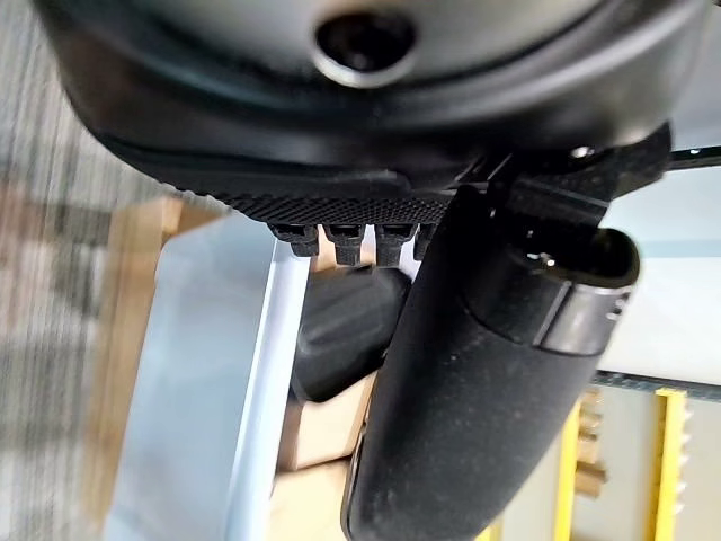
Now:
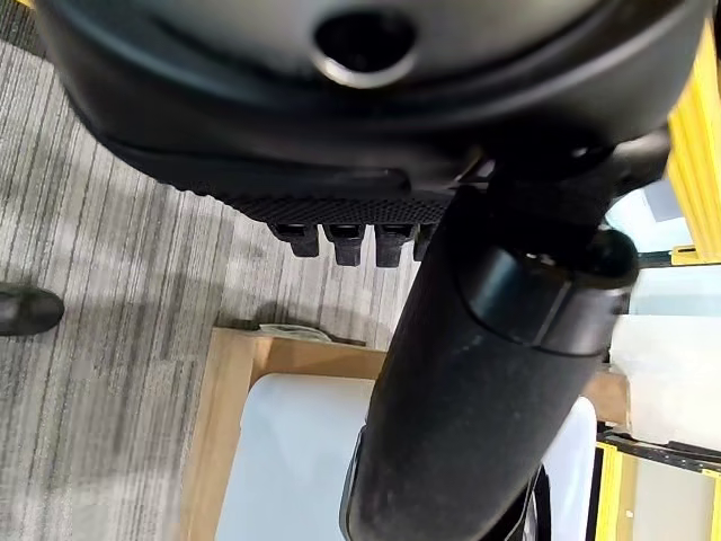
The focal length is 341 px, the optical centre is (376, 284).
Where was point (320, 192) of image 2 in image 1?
on the gripper
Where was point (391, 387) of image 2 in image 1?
on the gripper
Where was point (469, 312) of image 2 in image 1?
on the gripper
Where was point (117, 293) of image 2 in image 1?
out of view
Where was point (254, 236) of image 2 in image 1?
hidden
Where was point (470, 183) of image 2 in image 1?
on the gripper
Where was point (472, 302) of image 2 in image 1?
on the gripper
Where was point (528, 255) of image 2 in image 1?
on the gripper
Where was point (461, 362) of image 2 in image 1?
on the gripper
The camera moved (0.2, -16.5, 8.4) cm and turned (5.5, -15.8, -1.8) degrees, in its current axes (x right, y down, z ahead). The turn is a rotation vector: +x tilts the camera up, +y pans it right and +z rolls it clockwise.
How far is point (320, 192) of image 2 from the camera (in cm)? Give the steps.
Same point in image 1: it moves with the camera, so can't triangulate
Depth by eye ≈ 6.7 cm
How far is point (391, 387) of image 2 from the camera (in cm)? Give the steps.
Same point in image 1: it moves with the camera, so can't triangulate
Depth by eye ≈ 7.0 cm
